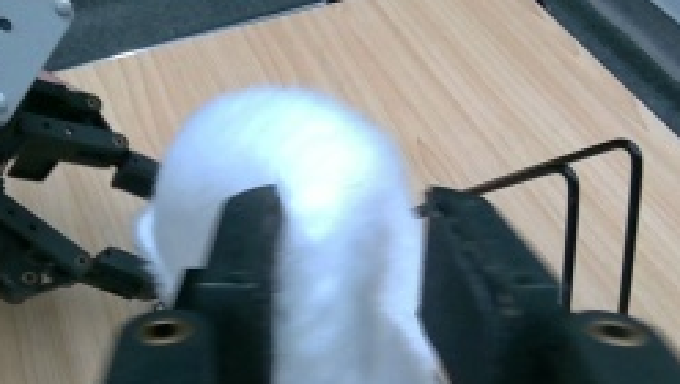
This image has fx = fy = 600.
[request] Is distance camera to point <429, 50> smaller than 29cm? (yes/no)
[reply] no
